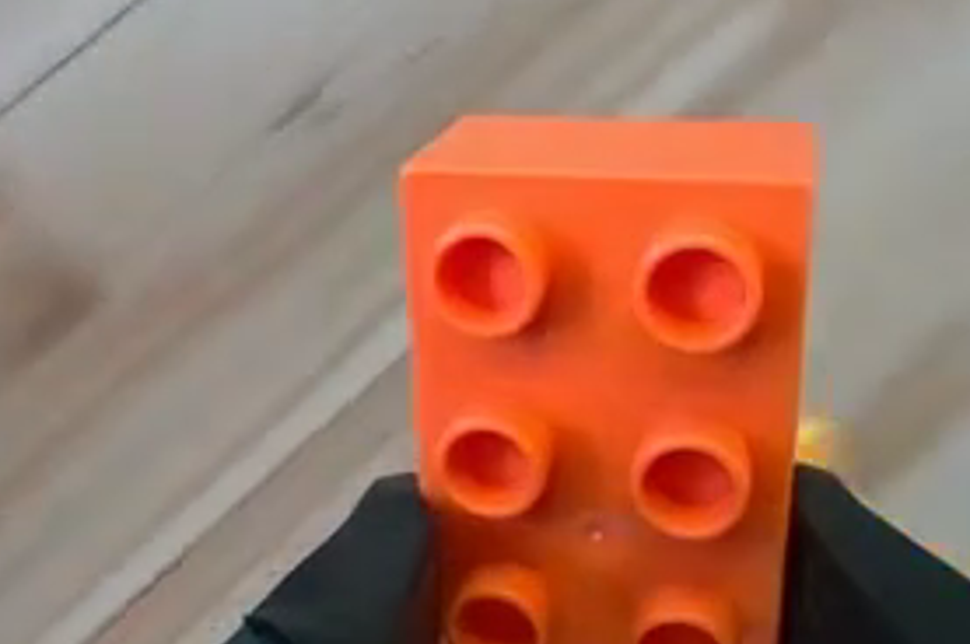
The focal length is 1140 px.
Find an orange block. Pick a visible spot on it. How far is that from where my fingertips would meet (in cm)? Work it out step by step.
Where the fingertips would meet: at (603, 541), depth ~ 11.0 cm
Orange block: at (604, 229), depth ~ 8.7 cm
Ahead = object depth - fingertip depth = 8.7 - 11.0 = -2.3 cm
Right of the fingertips ~ -0.2 cm
Down from the fingertips ~ -2.8 cm
Distance = sqrt(ahead**2 + right**2 + down**2) = sqrt((-2.3)**2 + (-0.2)**2 + (-2.8)**2) = 3.6 cm
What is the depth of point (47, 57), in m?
0.186
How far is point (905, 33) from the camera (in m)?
0.273
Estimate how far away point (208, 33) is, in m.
0.197
